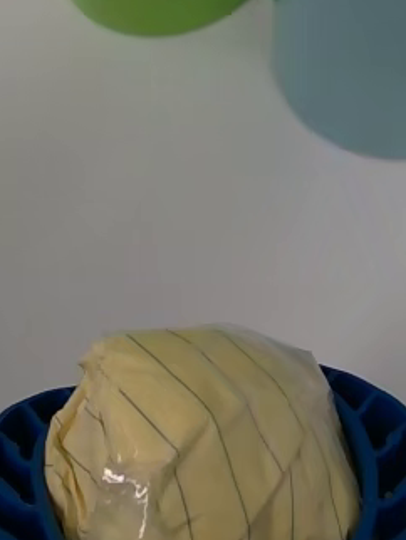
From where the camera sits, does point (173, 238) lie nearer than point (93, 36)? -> Yes
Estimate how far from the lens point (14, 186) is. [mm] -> 408
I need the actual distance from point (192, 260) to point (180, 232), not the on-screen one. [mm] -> 20
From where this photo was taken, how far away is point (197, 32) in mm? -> 440
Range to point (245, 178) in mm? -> 399
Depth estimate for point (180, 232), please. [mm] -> 390
